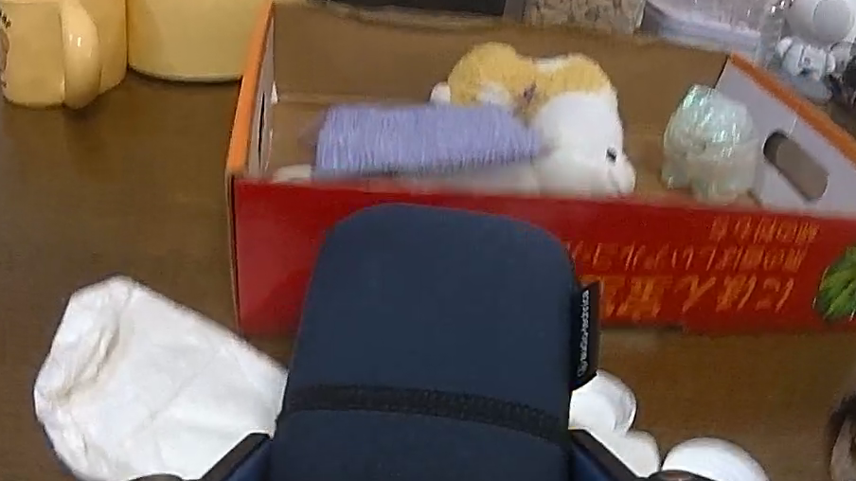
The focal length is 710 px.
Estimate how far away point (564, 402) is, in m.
0.15
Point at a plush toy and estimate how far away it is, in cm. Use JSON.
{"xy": [568, 101], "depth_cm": 37.9}
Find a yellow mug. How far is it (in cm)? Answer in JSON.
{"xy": [58, 20], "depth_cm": 37.8}
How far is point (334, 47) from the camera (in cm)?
42.3
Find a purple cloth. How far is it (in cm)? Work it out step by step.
Location: (364, 140)
Edges: (317, 140), (540, 140)
Size in the image = 540 - 317 = 223 px
Physical size ≈ 10.0 cm
Distance from the camera = focal length · physical size / size in the image = 710 · 10.0 / 223 = 31.8 cm
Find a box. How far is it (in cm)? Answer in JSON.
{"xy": [827, 239], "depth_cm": 27.4}
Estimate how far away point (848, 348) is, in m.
0.31
